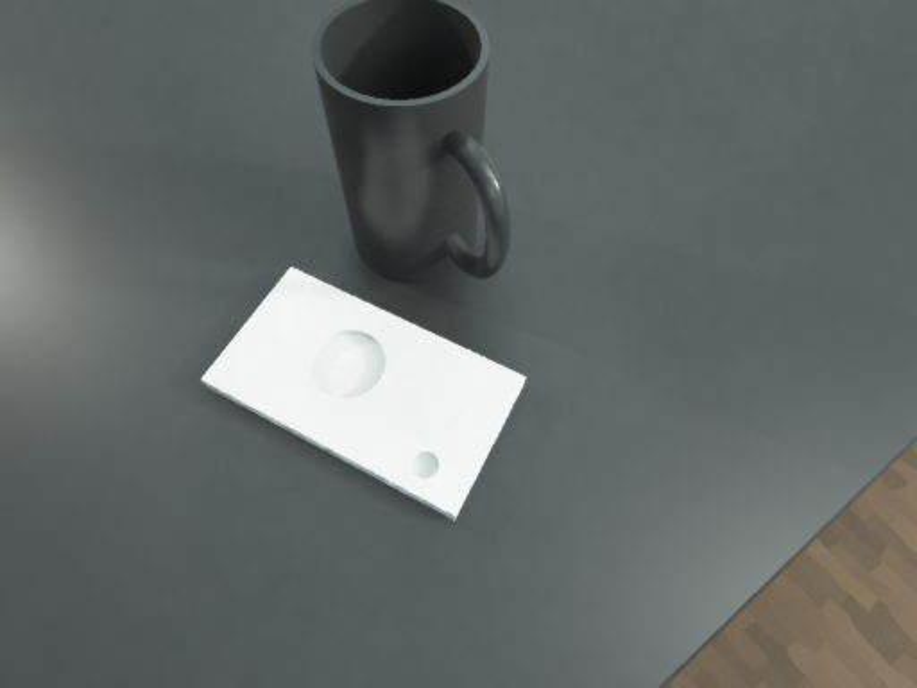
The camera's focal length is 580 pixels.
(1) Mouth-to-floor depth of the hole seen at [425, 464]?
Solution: 0.4 cm
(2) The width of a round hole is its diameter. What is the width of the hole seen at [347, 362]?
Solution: 3.5 cm
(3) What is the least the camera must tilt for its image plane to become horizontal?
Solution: 28°
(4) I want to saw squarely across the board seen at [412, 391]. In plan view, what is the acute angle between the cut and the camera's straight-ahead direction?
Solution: 27°
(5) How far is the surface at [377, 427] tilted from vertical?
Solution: 90°
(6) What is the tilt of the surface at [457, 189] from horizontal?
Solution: 90°
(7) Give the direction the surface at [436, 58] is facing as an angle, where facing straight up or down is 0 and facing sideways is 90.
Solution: 90°
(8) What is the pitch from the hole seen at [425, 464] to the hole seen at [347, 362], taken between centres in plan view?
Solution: 6.0 cm
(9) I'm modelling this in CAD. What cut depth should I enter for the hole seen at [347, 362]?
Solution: 0.5 cm
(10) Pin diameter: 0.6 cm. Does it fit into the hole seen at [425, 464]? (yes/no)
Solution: yes
